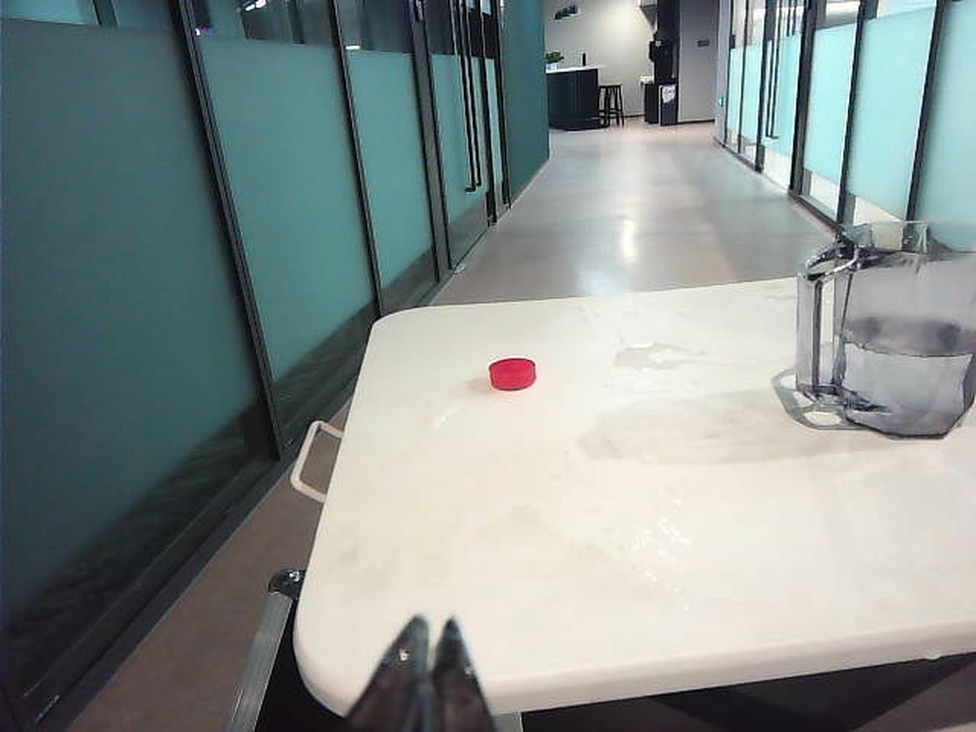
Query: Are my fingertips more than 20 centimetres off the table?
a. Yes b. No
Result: b
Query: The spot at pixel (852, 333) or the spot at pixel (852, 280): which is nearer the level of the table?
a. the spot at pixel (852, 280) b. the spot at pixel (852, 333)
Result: b
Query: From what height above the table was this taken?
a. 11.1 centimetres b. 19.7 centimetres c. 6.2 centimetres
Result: b
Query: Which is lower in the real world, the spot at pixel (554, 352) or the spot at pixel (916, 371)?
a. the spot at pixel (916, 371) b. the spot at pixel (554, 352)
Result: b
